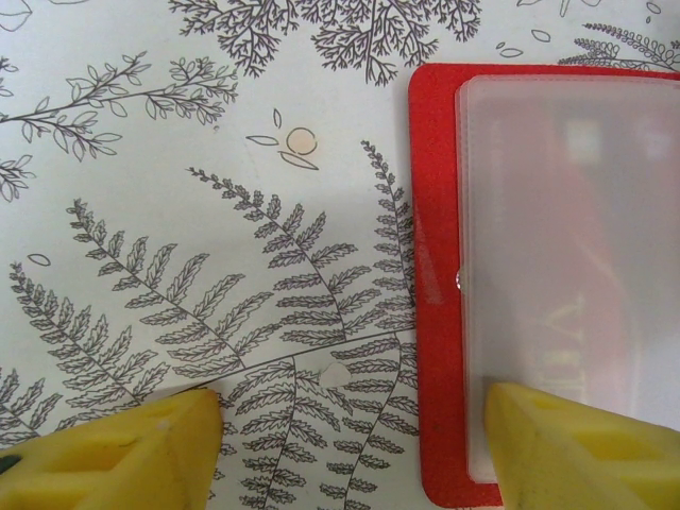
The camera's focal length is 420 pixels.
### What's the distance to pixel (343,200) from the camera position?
About 10.3 centimeters.

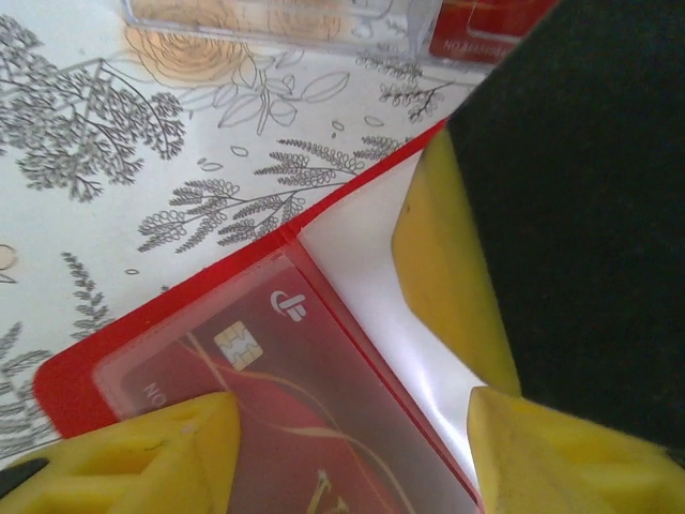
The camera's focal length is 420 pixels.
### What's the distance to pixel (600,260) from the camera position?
About 4.2 centimeters.

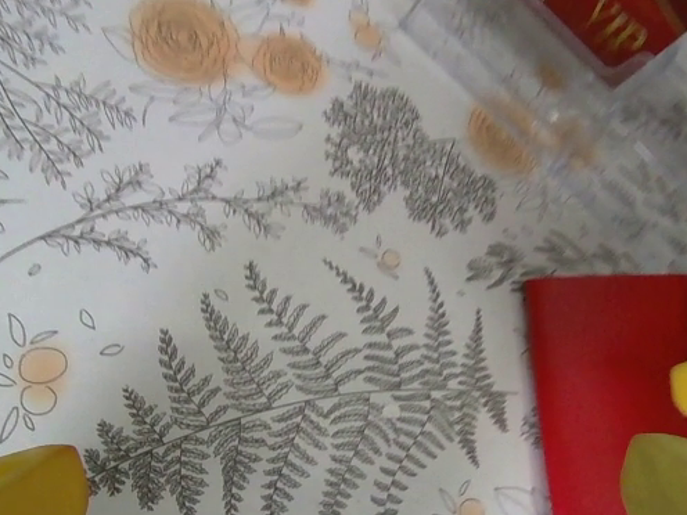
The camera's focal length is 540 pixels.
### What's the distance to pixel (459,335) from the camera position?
About 21.7 centimeters.

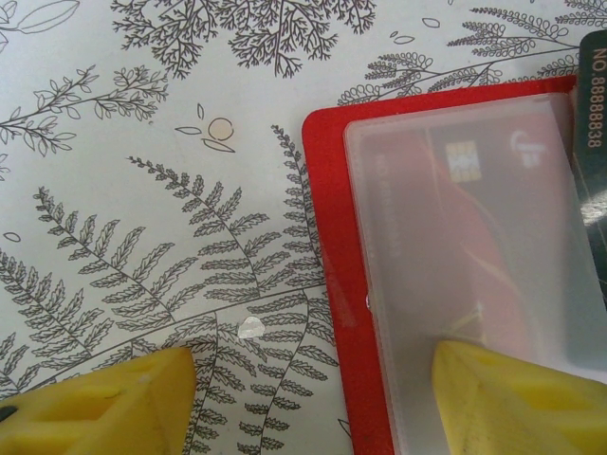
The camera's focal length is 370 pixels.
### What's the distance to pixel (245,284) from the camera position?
About 10.3 centimeters.

